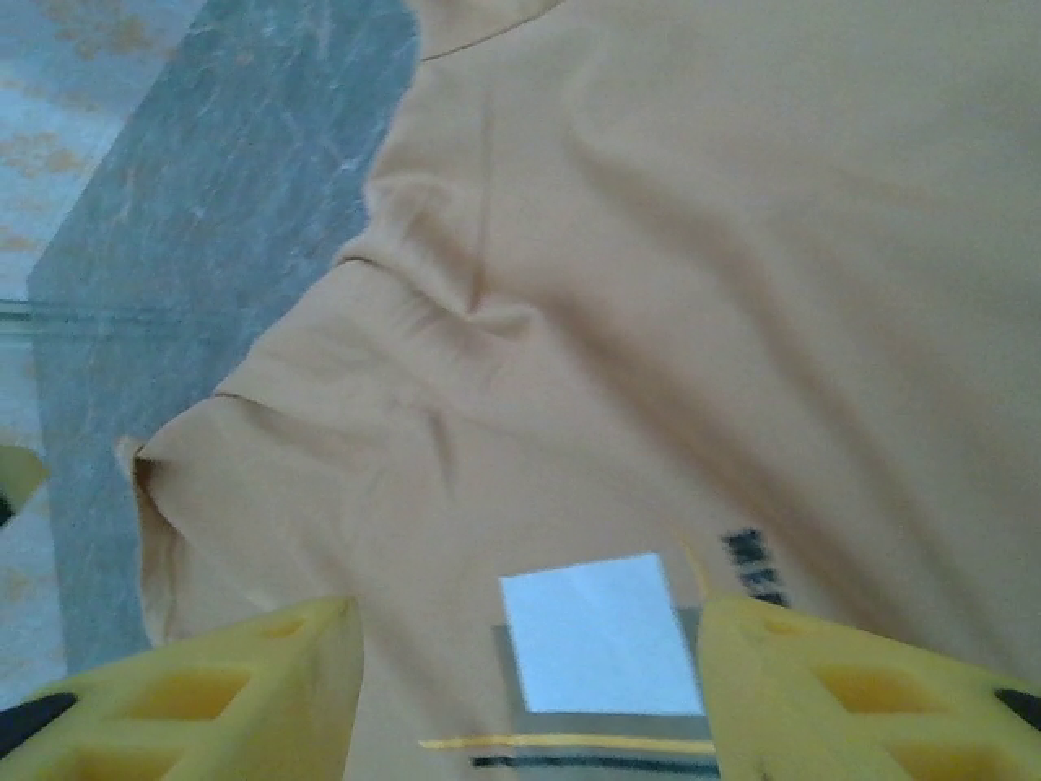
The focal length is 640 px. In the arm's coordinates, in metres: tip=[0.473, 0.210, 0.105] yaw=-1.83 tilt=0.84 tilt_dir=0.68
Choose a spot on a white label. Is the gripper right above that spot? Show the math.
White label: pixel (594, 635)
Spot straight below the gripper: (753, 531)
Error right in the picture ~ -0.047 m
Error up in the picture ~ -0.036 m
Picture right, in the arm's axes = (cos(yaw), sin(yaw)) = (cos(-1.83), sin(-1.83)) = (-0.256, -0.967)
Picture up, in the arm's axes = (-sin(yaw), cos(yaw)) = (0.967, -0.256)
Move = error right * picture right + error up * picture up = -0.047 * (-0.256, -0.967) + (-0.036) * (0.967, -0.256) = (-0.023, 0.055) m
New position = tip + move = (0.473, 0.210) + (-0.023, 0.055) = (0.450, 0.265) m
Distance to move = sqrt((-0.023)**2 + 0.055**2) = 0.060 m
Lined up (within 0.02 m)? 0.060 >= 0.02, so no
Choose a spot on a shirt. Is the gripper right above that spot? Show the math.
Shirt: pixel (683, 244)
Spot straight below the gripper: (753, 531)
Error right in the picture ~ -0.017 m
Error up in the picture ~ 0.072 m
Picture right, in the arm's axes = (cos(yaw), sin(yaw)) = (cos(-1.83), sin(-1.83)) = (-0.256, -0.967)
Picture up, in the arm's axes = (-sin(yaw), cos(yaw)) = (0.967, -0.256)
Move = error right * picture right + error up * picture up = -0.017 * (-0.256, -0.967) + 0.072 * (0.967, -0.256) = (0.074, -0.002) m
New position = tip + move = (0.473, 0.210) + (0.074, -0.002) = (0.547, 0.208) m
Distance to move = sqrt(0.074**2 + (-0.002)**2) = 0.074 m
Lined up (within 0.02 m)? 0.074 >= 0.02, so no
